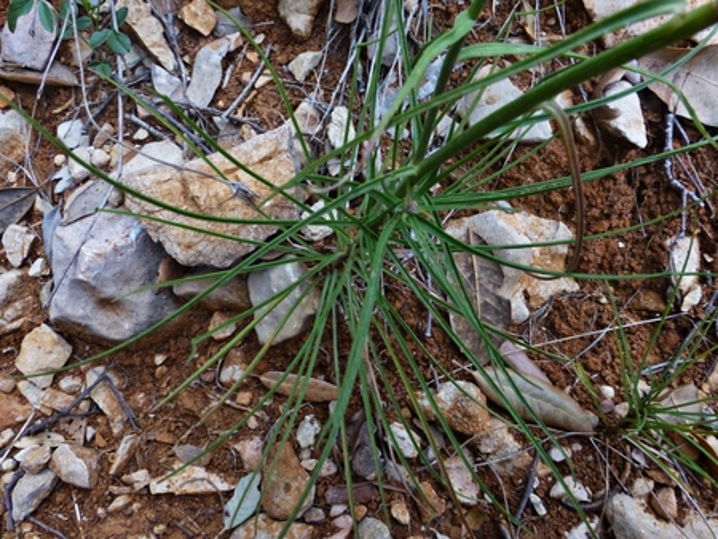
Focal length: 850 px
What's the range from the camera to the tiny leaf at (535,401)?
Answer:
0.37 m
Width of the white rock at (497,102) please.
Answer:
0.03 m
Am I right that the stone fragment at (219,200) is wider than 0.03 m? Return a boolean.
Answer:
true
need width of the tiny leaf at (535,401)
Answer:
0.02 m
